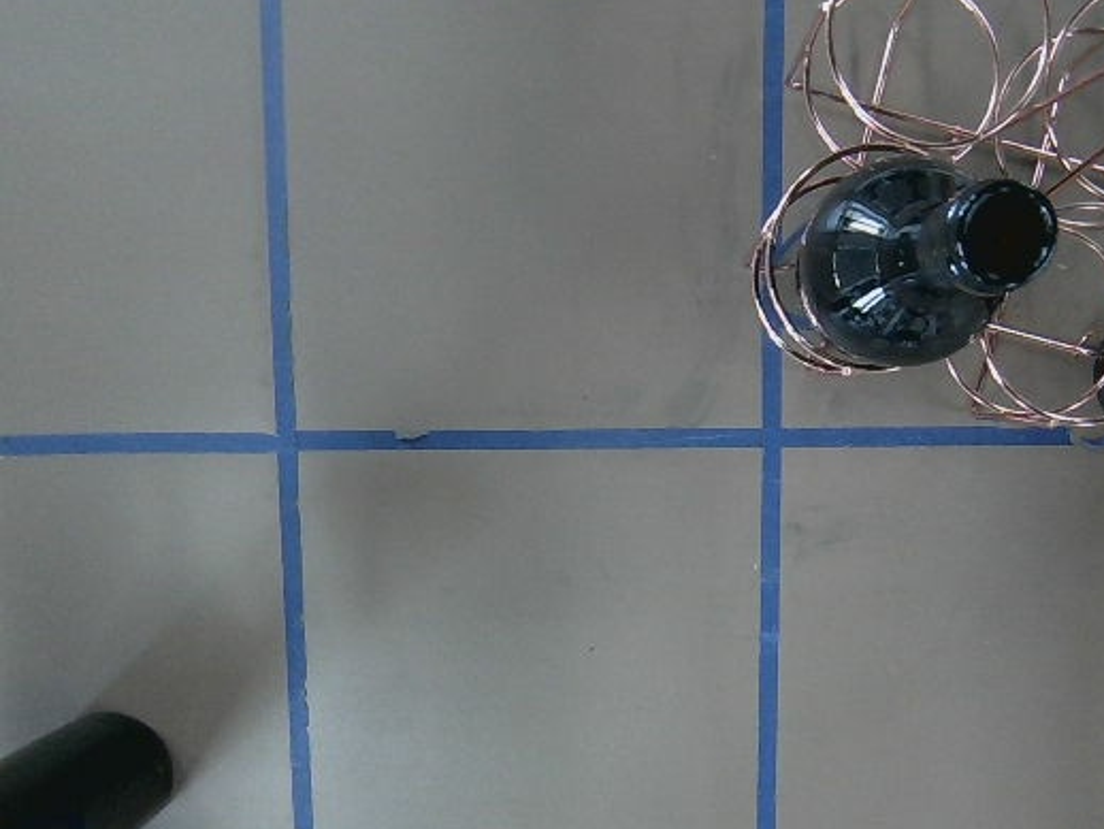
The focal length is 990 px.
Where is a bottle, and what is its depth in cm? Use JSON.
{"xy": [911, 254], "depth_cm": 30.9}
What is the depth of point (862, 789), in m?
0.53
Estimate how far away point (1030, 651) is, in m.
0.52
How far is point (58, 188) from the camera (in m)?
0.48
